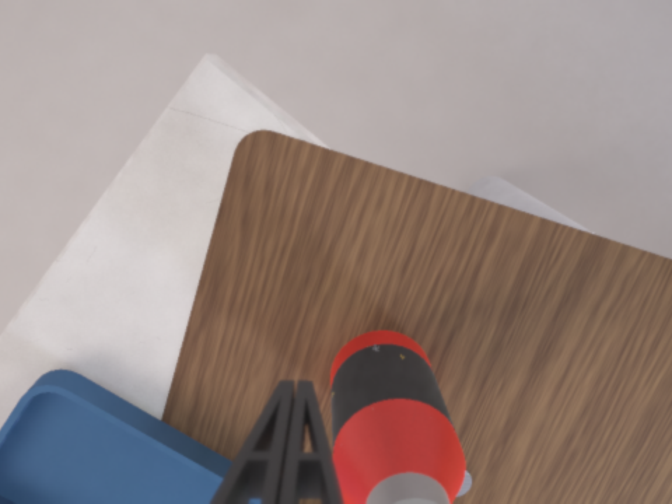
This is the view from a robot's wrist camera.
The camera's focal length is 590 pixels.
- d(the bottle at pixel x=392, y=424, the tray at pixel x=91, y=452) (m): 0.175
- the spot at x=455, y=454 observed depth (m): 0.223
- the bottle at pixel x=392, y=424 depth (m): 0.219
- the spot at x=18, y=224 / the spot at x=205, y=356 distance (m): 0.957
